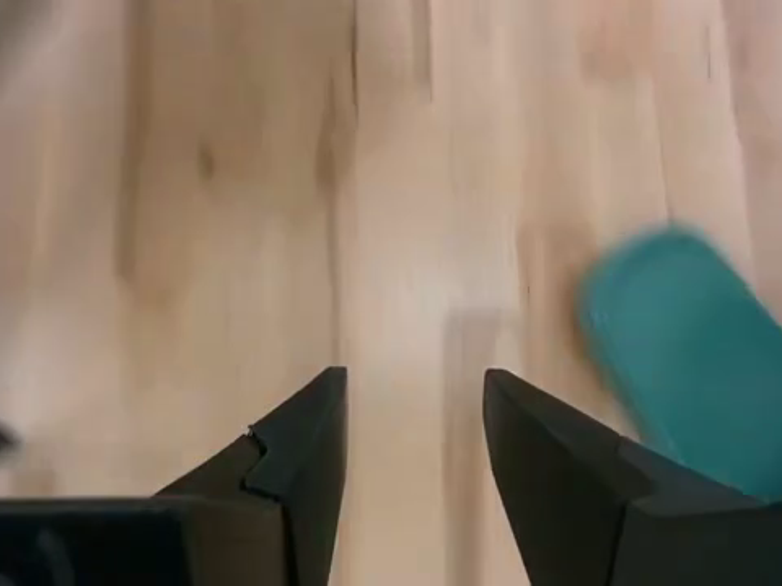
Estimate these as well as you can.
The forward offset of the teal slide seen at (735,406) from the gripper's fingertips along the approach axis is 12.8 cm.
In the photo, the teal slide seen at (735,406) is found to the right of the gripper.
In the wrist camera image, the vertical offset of the teal slide seen at (735,406) from the gripper's pointing line is 8.3 cm down.
